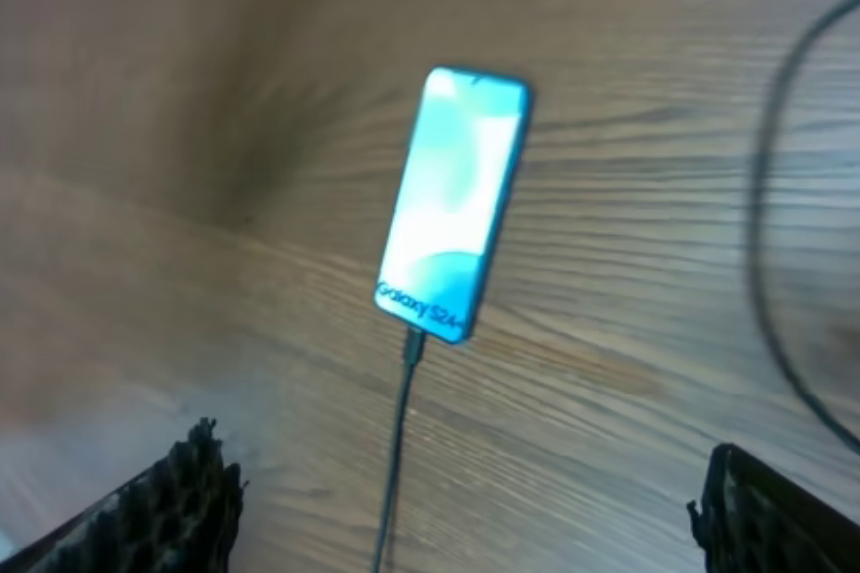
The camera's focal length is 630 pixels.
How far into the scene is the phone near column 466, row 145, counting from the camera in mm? Maybe 370 mm.
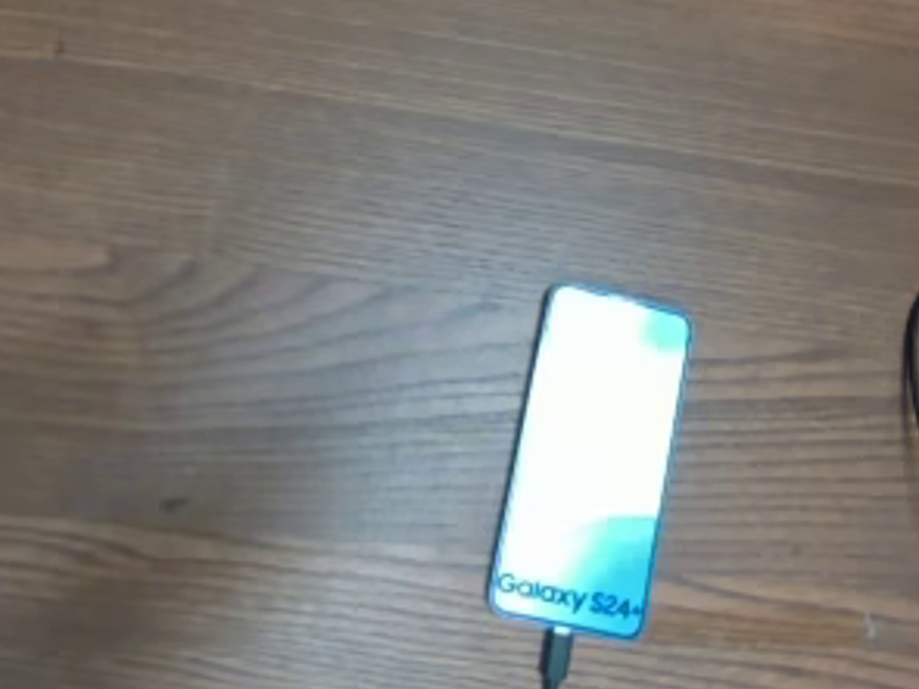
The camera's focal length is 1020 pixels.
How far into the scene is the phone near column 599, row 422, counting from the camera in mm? Maybe 491 mm.
